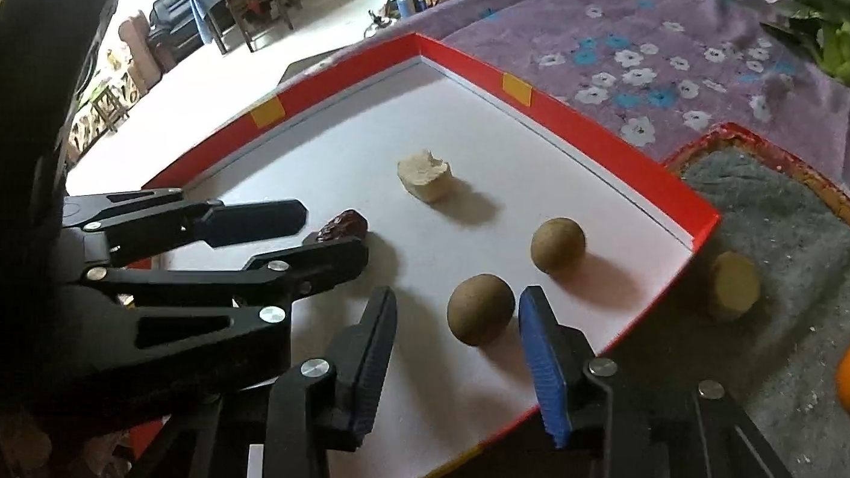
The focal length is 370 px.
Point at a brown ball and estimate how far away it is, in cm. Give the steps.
Pixel: (483, 301)
Edges: (462, 342), (496, 276)
Size in the image = √((496 - 462)² + (342 - 276)²) = 74 px
Physical size ≈ 2.6 cm
Distance from the camera = focal length × physical size / size in the image = 370 × 2.6 / 74 = 13.0 cm
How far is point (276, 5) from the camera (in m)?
2.642
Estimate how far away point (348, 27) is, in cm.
229.0
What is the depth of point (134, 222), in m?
0.105
